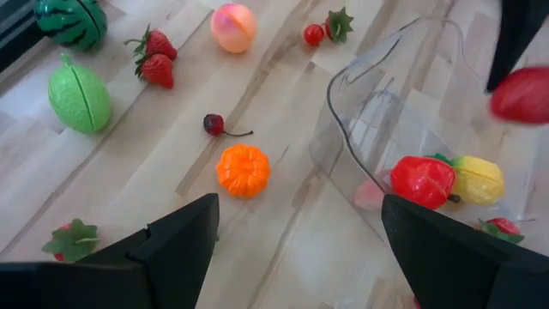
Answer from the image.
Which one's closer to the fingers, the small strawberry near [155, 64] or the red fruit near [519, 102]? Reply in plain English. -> The red fruit — that one's closer.
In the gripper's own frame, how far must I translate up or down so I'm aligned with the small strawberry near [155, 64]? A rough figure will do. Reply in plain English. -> Move the gripper 48 millimeters up.
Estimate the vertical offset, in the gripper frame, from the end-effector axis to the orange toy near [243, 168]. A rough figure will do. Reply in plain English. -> You'd move 42 millimeters down.
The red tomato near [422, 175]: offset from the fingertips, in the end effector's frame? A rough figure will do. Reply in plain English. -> Move 130 millimeters to the right, 52 millimeters down and 150 millimeters forward.
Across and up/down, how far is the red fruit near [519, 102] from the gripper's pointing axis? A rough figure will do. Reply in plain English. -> The sideways and vertical offset from the gripper's axis to the red fruit near [519, 102] is 150 millimeters to the right and 27 millimeters up.
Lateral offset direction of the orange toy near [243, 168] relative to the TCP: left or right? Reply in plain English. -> Left!
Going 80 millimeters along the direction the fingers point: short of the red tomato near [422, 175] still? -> yes
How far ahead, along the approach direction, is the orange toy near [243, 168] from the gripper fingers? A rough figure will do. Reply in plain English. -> About 142 millimeters.
